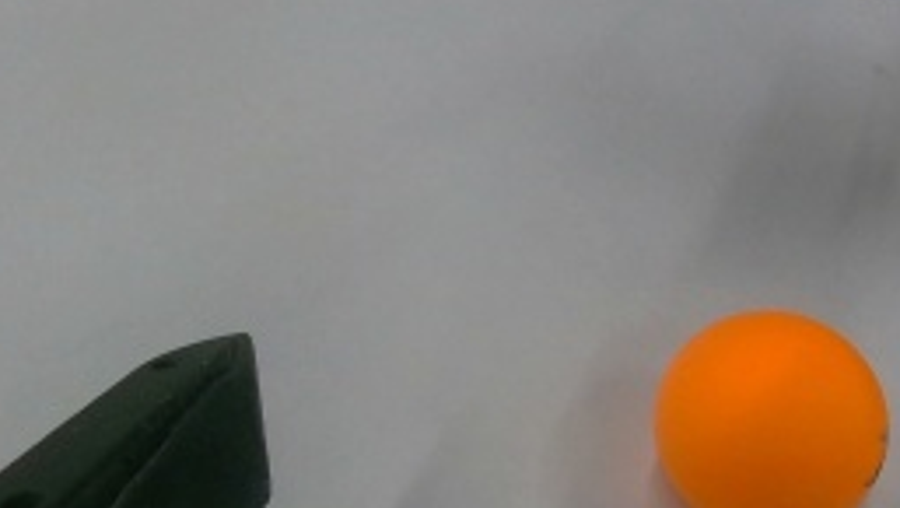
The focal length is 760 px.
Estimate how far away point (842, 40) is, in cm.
29.9
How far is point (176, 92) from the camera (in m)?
0.22
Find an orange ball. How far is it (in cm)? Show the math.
Pixel: (768, 411)
Opposite edges: (656, 425), (887, 425)
Size in the image = 887 - 656 = 231 px
Actual size ~ 3.9 cm
Distance from the camera = focal length * actual size / size in the image = 760 * 3.9 / 231 = 12.8 cm
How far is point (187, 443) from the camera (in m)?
0.07
